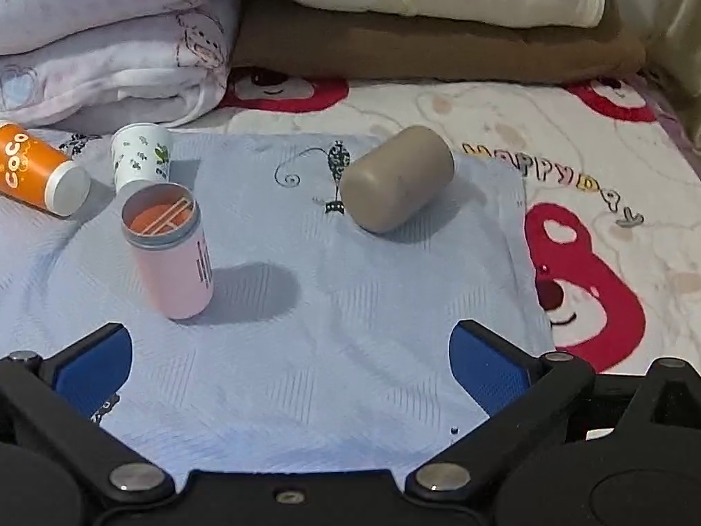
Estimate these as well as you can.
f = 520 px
Considering the location of the light blue cloth seen at x=323, y=354, what displacement along the camera's left/right, up/down and forward/back would the pink cup seen at x=169, y=250 need to reach it?
a. 0.116 m to the right, then 0.090 m down, then 0.049 m forward
b. 0.116 m to the left, then 0.090 m down, then 0.049 m forward
c. 0.116 m to the left, then 0.090 m up, then 0.049 m forward
d. 0.116 m to the right, then 0.090 m up, then 0.049 m forward

a. 0.116 m to the right, then 0.090 m down, then 0.049 m forward

Is the 0.17 m opening of the gripper wide enough for the brown cup seen at x=398, y=177?
a. No
b. Yes

b. Yes

Which horizontal direction in the frame leads the brown cup seen at x=398, y=177 to the white leaf-print cup seen at x=141, y=155?
a. left
b. right

a. left

with the pink cup seen at x=169, y=250 as reference, is the white leaf-print cup seen at x=141, y=155 up or down in the image
a. down
b. up

b. up

